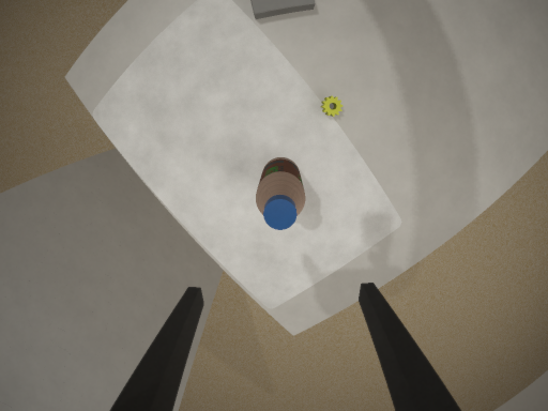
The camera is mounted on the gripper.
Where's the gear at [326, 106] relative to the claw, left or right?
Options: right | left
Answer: right
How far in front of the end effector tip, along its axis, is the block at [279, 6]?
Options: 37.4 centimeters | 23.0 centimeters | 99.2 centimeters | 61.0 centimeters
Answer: 23.0 centimeters
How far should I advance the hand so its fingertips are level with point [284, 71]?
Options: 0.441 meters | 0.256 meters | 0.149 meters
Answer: 0.256 meters
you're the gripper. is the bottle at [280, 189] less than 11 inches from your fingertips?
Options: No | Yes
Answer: Yes
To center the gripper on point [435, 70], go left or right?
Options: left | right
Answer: right
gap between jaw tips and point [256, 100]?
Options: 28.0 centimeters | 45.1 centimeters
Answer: 28.0 centimeters
